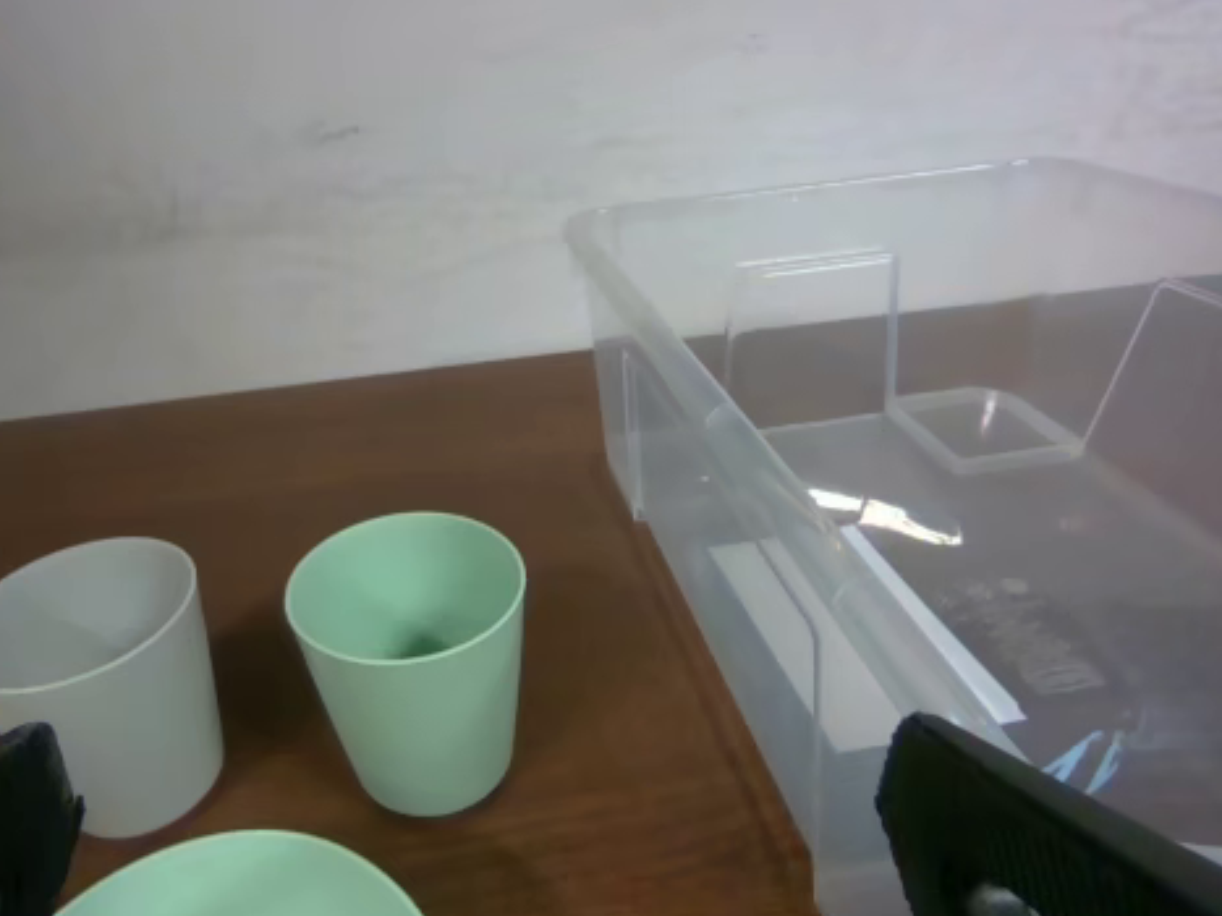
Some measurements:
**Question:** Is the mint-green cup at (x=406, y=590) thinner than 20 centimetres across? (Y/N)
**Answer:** Y

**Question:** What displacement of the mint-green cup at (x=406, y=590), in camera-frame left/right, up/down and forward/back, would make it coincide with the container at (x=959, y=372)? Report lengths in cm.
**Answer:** right: 28.5, up: 9.6 and forward: 14.3

